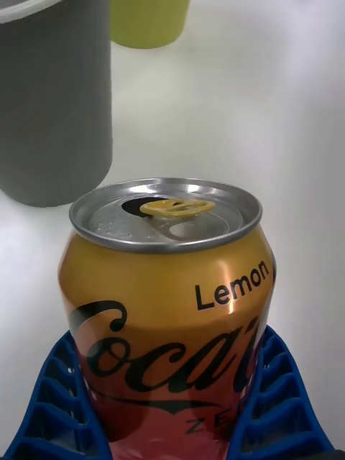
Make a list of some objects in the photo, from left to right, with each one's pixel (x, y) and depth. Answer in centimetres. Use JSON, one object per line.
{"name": "gray plastic cup", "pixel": [56, 126], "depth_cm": 22.8}
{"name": "yellow-green cup", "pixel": [134, 24], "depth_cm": 43.5}

